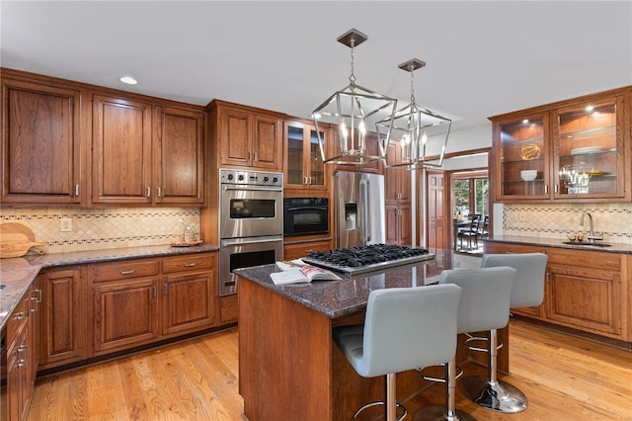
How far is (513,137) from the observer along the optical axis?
3904 mm

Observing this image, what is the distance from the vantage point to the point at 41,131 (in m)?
2.64

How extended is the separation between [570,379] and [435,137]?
3667mm

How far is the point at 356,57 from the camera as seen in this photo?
2340 mm

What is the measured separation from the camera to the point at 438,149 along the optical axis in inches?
199

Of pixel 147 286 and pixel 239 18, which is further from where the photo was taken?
pixel 147 286

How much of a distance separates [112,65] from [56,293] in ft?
5.98

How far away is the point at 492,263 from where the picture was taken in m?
2.06

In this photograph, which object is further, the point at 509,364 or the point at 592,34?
the point at 509,364

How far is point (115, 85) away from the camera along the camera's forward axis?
2863 mm

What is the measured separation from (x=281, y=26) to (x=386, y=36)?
2.19ft

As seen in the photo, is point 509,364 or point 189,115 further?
point 189,115

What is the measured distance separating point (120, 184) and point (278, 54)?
6.36 feet

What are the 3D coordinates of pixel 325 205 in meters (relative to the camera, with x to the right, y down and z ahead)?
(0.12, -0.07, 4.12)

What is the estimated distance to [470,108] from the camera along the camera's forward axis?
3.62 meters

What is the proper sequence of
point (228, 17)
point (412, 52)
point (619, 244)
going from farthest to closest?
point (619, 244), point (412, 52), point (228, 17)

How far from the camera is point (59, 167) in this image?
2725 mm

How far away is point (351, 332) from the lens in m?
1.58

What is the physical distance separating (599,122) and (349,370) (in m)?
3.64

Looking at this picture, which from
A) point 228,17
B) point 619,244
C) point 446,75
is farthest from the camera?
point 619,244

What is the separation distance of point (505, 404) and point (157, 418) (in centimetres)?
227

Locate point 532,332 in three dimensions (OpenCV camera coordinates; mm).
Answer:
(2269, 1277, 3334)

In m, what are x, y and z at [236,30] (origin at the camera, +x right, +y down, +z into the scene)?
(-0.50, -1.13, 1.99)
